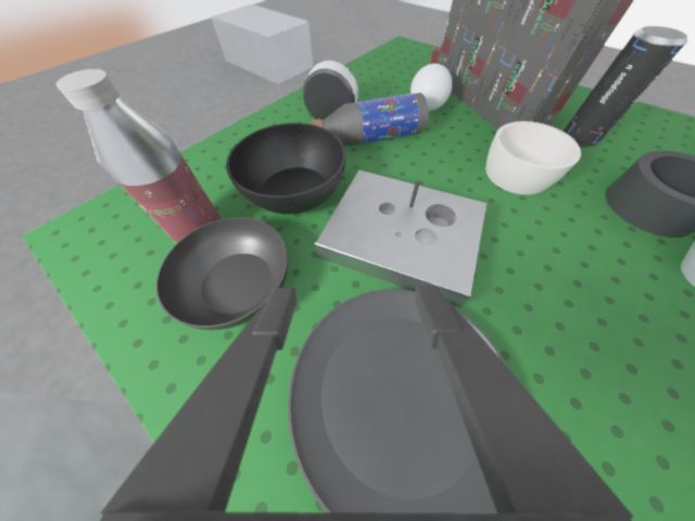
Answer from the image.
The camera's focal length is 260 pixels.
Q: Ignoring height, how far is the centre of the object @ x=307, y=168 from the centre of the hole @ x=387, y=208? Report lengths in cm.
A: 13.6 centimeters
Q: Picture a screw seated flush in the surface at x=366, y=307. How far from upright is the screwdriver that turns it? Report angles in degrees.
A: 27 deg
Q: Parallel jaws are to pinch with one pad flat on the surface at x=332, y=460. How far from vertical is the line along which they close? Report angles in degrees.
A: 24 deg
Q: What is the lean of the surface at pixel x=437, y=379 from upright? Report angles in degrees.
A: 90 deg
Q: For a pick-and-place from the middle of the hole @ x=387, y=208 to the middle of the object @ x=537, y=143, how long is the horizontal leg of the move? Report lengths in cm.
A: 21.8 centimeters
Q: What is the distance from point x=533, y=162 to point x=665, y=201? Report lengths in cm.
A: 14.6 centimeters
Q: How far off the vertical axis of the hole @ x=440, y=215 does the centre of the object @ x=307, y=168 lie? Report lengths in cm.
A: 19.5 centimeters
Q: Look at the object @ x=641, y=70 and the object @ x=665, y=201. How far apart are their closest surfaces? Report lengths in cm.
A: 7.5 centimeters
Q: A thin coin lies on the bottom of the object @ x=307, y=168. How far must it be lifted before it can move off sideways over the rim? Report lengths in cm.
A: 5.2 centimeters
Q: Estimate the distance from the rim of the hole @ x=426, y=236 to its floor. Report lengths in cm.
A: 0.7 centimeters
